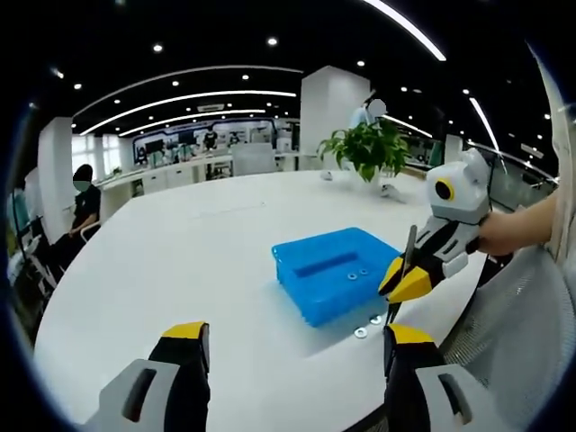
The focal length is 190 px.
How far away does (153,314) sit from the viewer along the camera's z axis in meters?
0.193

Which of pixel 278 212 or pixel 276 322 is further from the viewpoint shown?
pixel 278 212

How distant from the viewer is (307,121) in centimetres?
301.4

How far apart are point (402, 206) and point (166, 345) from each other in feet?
2.465

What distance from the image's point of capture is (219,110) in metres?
3.994

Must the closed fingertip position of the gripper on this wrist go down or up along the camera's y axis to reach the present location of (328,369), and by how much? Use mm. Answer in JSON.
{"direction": "down", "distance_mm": 81}

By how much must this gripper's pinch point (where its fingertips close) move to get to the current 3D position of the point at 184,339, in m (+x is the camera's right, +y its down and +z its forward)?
(-0.062, -0.004, -0.043)

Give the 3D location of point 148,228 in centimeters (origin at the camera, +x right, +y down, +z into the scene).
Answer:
(-44.3, -1.6, 43.3)

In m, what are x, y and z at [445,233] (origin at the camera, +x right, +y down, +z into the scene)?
(0.175, 0.000, 0.177)

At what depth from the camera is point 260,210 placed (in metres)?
0.552

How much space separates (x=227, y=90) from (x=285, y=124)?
1869 mm

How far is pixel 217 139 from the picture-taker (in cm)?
424.3

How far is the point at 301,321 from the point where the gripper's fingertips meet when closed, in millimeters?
113

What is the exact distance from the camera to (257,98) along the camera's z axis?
4059 millimetres

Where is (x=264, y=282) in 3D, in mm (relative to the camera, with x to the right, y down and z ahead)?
(-53, 74, 280)

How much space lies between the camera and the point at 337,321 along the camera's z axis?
0.216 meters

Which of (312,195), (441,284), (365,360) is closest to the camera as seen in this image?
(365,360)

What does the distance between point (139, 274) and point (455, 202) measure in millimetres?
499

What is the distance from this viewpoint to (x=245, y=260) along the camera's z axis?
12.92 inches

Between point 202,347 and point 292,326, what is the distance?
0.502 feet

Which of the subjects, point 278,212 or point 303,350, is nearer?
point 303,350

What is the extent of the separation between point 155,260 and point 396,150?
0.826 metres

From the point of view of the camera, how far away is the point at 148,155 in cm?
345.5

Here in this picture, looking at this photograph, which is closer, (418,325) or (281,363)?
(281,363)

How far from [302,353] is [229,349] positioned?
0.081 meters

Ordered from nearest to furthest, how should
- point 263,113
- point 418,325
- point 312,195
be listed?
point 418,325
point 312,195
point 263,113

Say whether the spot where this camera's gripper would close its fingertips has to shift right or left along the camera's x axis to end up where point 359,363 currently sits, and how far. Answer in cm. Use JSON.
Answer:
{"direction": "right", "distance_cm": 6.2}
